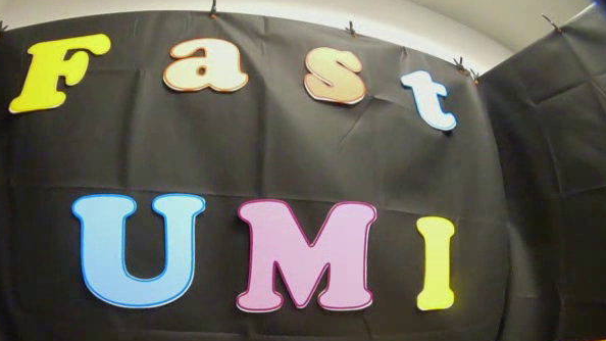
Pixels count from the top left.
camera-to-spot at (264,107) distance:
90.2 cm
the spot at (365,273) distance from lens:
82.6 cm
the spot at (238,48) depth (from camera):
95.9 cm
camera-nearest of the spot at (336,334) and the spot at (410,217):
The spot at (336,334)
camera range to the spot at (187,150):
79.4 cm
the spot at (356,203) depth:
88.2 cm
